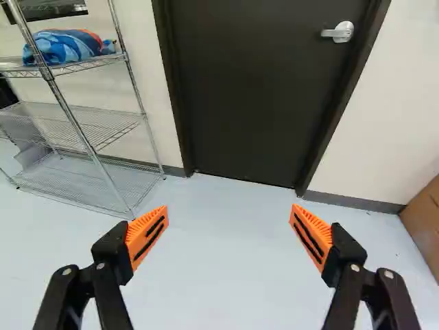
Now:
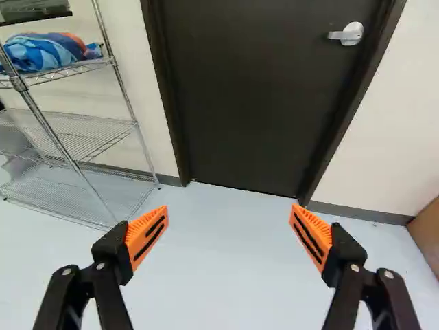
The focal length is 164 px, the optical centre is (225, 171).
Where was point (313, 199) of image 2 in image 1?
[309, 188]
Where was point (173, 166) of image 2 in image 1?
[178, 157]
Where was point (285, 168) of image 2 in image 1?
[283, 159]
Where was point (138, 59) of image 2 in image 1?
[149, 55]
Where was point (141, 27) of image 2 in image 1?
[152, 25]
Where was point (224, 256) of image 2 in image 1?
[225, 239]
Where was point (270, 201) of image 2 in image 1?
[269, 192]
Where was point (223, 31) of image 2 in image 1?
[226, 30]
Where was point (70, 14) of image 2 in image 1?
[87, 12]
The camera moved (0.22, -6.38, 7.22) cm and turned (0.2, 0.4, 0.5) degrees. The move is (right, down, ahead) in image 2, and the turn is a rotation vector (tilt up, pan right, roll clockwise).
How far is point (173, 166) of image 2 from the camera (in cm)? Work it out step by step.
In image 1: (178, 157)
Lens distortion: small
Without the rotation = (178, 157) rotated by (-0.2, -0.4, -0.5) degrees = (177, 158)
Shift in y = 158 − 166 = -8 px, too small to triangulate
Estimated depth ≈ 118.2 cm
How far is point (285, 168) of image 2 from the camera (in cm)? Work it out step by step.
In image 1: (283, 159)
Lens distortion: small
Without the rotation = (283, 159) rotated by (-0.2, -0.4, -0.5) degrees = (282, 159)
Shift in y = 159 − 168 = -9 px, too small to triangulate
Estimated depth ≈ 112.4 cm
